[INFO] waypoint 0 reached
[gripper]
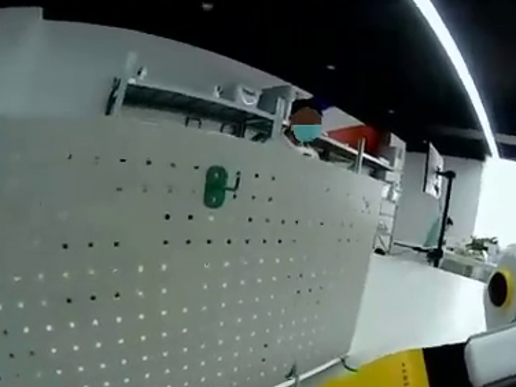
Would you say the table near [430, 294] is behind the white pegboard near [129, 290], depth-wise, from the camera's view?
yes
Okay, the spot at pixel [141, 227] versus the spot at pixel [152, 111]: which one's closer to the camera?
It looks like the spot at pixel [141, 227] is nearer.
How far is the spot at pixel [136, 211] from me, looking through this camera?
It's about 10.3 inches away.
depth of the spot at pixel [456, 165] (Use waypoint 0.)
Close to 179.3 inches.
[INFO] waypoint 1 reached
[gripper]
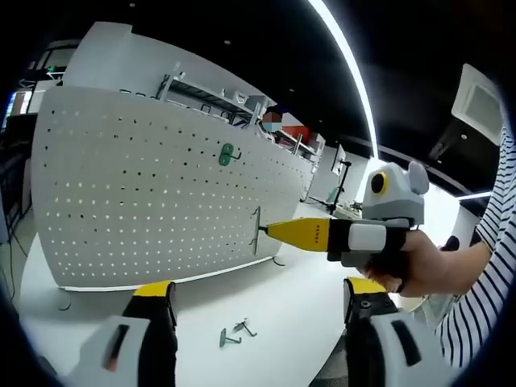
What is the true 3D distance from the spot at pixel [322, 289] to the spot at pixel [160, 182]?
Roughly 22.2 inches in a straight line.
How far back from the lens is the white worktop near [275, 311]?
14.3 inches from the camera.
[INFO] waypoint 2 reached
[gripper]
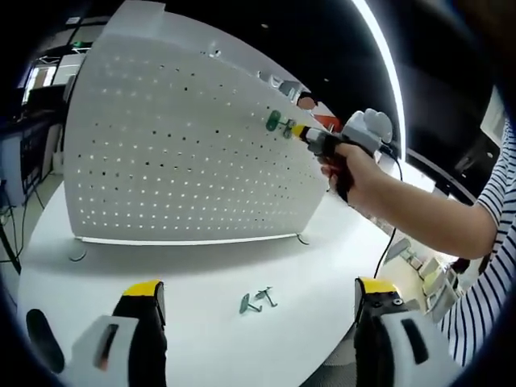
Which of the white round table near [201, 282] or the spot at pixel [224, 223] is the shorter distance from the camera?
That's the white round table near [201, 282].
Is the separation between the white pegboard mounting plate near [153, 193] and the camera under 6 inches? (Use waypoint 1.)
no
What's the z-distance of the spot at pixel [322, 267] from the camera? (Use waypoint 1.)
Around 25.9 inches.
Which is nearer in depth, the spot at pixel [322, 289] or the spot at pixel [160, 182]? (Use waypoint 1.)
The spot at pixel [160, 182] is nearer the lens.
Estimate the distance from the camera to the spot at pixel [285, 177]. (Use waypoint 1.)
Roughly 18.8 inches.
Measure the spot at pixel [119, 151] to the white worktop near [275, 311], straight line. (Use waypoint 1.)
18.3 inches
